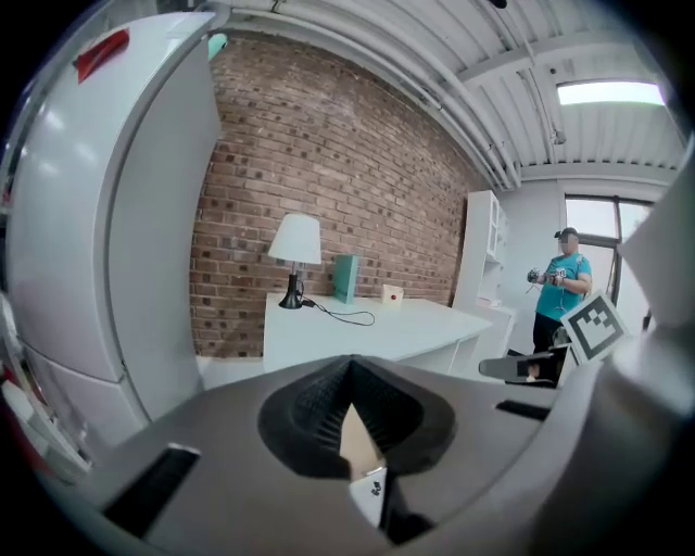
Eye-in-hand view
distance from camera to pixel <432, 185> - 112 centimetres.
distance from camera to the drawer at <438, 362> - 74 centimetres.
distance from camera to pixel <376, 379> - 8 centimetres.
